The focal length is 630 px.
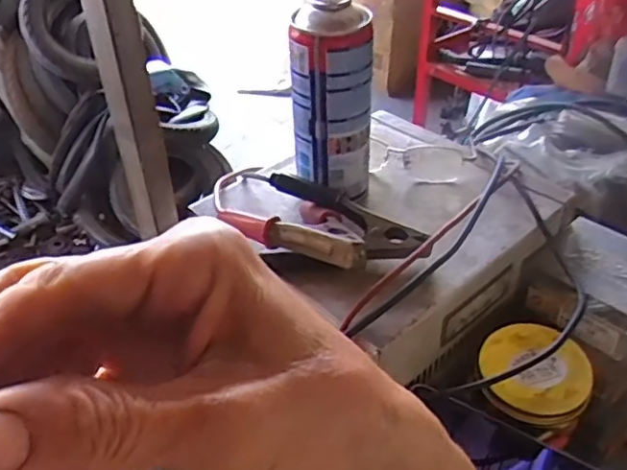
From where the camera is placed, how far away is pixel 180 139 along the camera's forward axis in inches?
79.38

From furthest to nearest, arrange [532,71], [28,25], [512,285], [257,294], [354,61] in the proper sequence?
[28,25] > [532,71] > [512,285] > [354,61] > [257,294]

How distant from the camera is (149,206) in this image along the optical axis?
525 millimetres

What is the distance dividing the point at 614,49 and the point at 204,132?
4.830 feet

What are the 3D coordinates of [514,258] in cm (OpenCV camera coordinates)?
(16.1, 1.9, 50.3)

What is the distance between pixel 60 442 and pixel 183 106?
6.972ft

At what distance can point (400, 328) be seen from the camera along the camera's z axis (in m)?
0.434

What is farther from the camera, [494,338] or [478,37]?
[478,37]

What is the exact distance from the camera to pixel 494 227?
1.661ft

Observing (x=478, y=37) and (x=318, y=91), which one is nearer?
(x=318, y=91)

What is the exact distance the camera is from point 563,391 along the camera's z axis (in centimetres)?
45.0

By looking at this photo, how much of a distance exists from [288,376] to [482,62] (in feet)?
3.302

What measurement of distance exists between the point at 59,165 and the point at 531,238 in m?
1.937

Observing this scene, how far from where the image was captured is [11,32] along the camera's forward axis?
2.102 m

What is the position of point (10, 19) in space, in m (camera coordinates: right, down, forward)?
(-0.997, -0.708, 2.059)

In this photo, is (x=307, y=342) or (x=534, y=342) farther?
(x=534, y=342)

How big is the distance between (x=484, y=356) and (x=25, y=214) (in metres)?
2.042

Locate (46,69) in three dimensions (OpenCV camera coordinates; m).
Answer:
(-0.811, -0.503, 1.903)

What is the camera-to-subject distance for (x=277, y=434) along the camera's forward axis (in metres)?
0.154

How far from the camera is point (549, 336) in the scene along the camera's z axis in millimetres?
480

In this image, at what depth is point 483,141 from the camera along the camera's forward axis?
0.816 m

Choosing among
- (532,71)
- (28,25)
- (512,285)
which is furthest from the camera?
(28,25)

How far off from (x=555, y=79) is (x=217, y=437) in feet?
2.722
